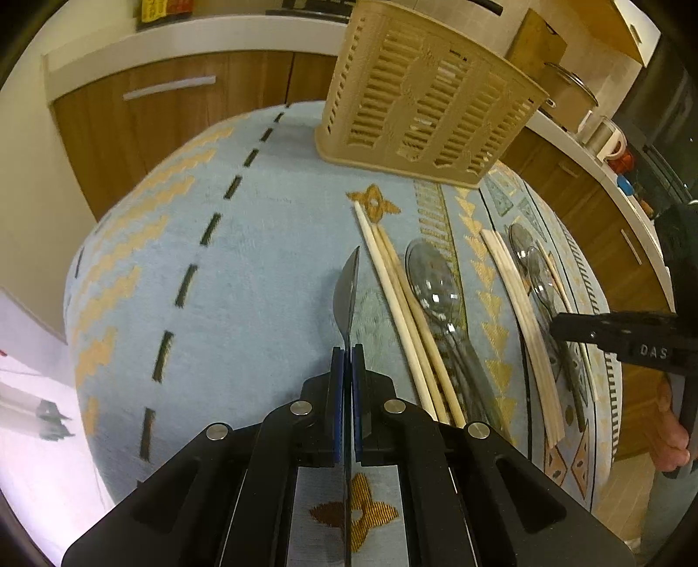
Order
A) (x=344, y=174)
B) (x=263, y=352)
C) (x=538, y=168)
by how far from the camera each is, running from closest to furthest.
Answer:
(x=263, y=352) < (x=344, y=174) < (x=538, y=168)

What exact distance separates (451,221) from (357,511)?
8.80 inches

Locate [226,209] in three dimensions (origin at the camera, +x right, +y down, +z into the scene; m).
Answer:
(-0.081, -0.053, 0.159)

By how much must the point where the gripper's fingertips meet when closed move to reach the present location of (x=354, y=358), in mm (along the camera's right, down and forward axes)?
(2, -6, -22)

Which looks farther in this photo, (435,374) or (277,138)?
(277,138)

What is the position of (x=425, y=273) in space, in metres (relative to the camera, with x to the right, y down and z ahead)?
(0.048, -0.010, 0.163)

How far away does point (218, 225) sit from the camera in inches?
5.96

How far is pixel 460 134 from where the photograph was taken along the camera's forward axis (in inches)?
7.75

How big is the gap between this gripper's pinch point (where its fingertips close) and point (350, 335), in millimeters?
15

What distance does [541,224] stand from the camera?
29.2cm

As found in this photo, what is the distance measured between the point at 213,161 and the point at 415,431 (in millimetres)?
222

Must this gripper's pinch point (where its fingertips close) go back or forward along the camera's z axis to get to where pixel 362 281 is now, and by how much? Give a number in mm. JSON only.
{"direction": "forward", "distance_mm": 31}

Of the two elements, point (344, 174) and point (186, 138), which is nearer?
point (344, 174)

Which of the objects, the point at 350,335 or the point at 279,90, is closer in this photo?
the point at 350,335

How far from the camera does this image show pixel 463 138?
7.87 inches

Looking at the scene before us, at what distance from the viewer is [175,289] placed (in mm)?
125

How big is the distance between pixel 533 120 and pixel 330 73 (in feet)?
1.446

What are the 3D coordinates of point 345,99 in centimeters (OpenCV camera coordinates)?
(-0.3, -14.1, 16.3)

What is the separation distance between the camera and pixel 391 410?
0.077m

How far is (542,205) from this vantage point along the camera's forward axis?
0.333m

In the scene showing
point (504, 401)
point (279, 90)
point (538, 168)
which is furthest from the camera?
point (538, 168)

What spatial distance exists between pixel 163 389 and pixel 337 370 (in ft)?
0.283

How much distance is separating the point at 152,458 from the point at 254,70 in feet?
1.364

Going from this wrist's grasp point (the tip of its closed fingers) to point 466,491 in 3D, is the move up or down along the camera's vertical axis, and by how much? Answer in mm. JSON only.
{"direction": "down", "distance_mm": 21}

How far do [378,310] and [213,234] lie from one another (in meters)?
0.111

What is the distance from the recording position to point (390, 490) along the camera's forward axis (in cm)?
10.6

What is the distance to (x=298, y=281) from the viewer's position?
0.489ft
